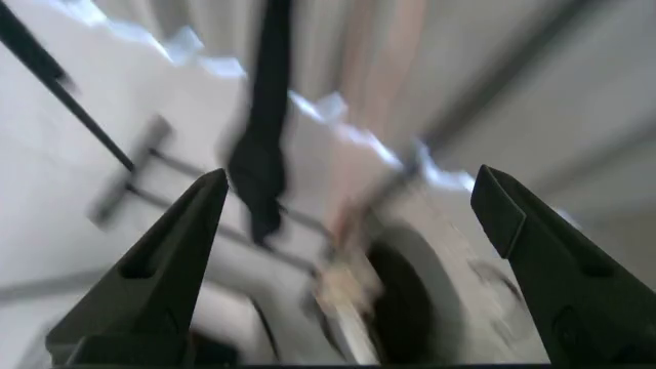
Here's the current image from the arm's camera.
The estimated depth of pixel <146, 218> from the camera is 104 cm.
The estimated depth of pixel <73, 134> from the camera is 107 cm.
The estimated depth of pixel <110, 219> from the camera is 102 cm.
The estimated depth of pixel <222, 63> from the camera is 125 cm.
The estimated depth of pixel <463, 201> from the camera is 126 cm.
